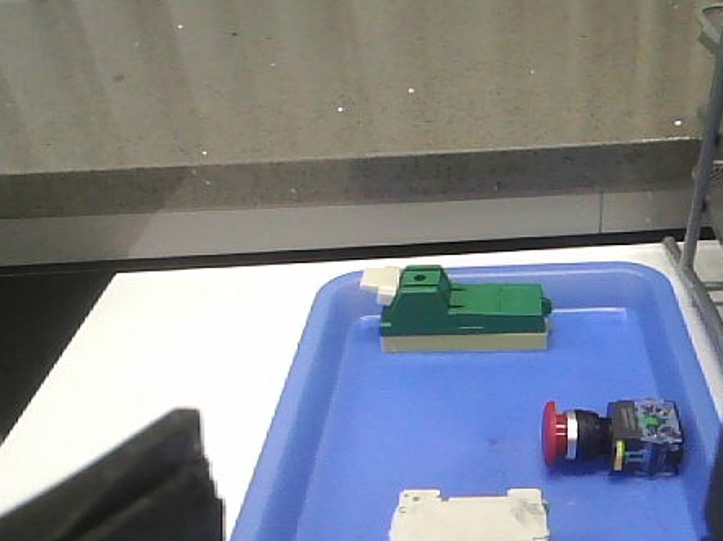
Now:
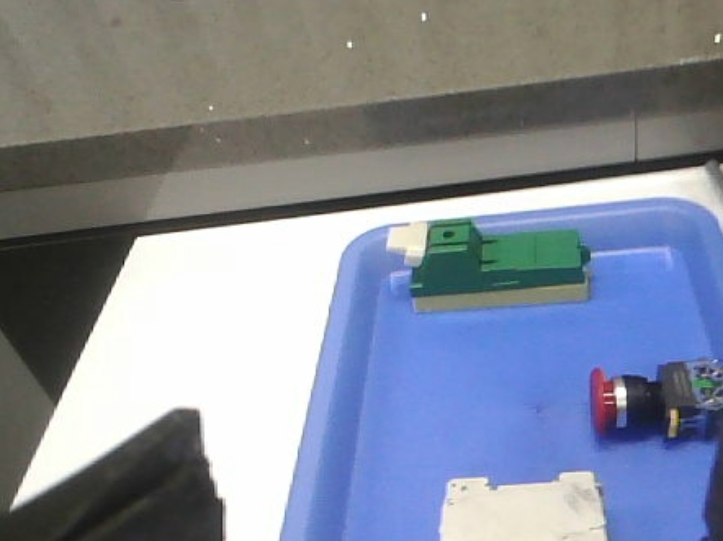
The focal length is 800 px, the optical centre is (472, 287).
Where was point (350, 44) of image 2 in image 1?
[340, 109]
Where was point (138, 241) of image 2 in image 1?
[117, 277]
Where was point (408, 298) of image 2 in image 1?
[376, 338]
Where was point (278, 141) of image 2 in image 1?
[265, 188]
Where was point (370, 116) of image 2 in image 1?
[354, 171]
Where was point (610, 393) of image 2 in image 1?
[562, 424]
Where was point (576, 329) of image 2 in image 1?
[534, 373]
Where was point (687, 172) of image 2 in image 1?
[646, 246]
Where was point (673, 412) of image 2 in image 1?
[619, 444]
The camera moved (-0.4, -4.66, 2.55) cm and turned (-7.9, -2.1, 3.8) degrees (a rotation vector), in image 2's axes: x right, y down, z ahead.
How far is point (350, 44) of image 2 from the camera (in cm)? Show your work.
In image 1: (340, 109)
Lens distortion: small
Without the rotation = (340, 109) rotated by (7.9, 2.1, -3.8) degrees = (350, -1)
Parallax in y = -1 - 44 = -45 px
Pixels from centre = -1 - 287 = -288 px
Depth = (focal length · move down - pixels from centre · move ahead) / parallax = (800 · (-4.66) - (-288) · 2.55) / (-45) = (-3728 - (-734.4)) / (-45) = -2993.6 / (-45) = 66.5 cm
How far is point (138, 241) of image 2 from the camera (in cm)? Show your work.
In image 1: (117, 277)
Lens distortion: small
Without the rotation = (117, 277) rotated by (7.9, 2.1, -3.8) degrees = (145, 189)
Parallax in y = 189 - 241 = -52 px
Pixels from centre = 189 - 287 = -98 px
Depth = (focal length · move down - pixels from centre · move ahead) / parallax = (800 · (-4.66) - (-98) · 2.55) / (-52) = (-3728 - (-249.9)) / (-52) = -3478.1 / (-52) = 66.9 cm
